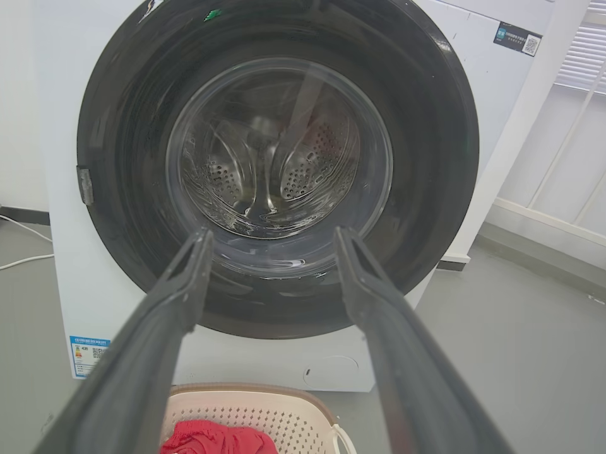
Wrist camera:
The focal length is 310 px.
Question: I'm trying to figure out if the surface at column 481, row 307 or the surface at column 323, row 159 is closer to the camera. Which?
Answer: The surface at column 323, row 159.

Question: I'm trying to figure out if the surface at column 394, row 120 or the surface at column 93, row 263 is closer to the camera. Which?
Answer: The surface at column 394, row 120.

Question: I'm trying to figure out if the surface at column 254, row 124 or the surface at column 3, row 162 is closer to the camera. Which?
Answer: The surface at column 254, row 124.

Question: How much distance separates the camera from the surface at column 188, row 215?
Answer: 458 millimetres.

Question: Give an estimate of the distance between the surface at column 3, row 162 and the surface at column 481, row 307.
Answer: 1716 millimetres.

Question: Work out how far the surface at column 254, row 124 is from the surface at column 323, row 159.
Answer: 118 millimetres.

